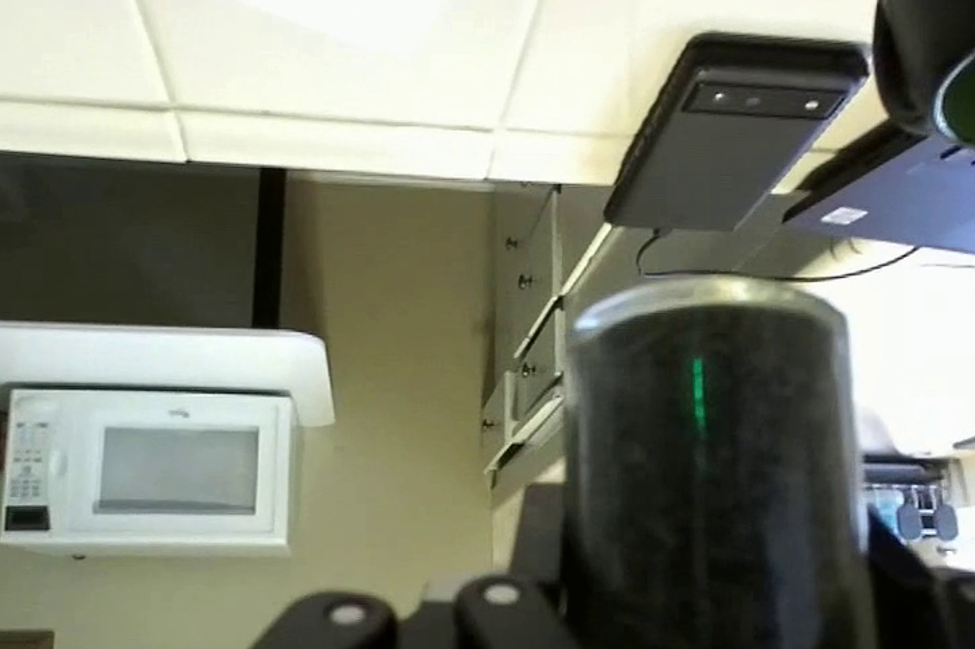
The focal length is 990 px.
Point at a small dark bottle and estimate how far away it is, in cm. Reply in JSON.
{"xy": [718, 496], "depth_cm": 13.1}
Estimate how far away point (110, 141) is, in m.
0.486
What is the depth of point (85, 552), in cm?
205.9
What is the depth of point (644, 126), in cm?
47.1
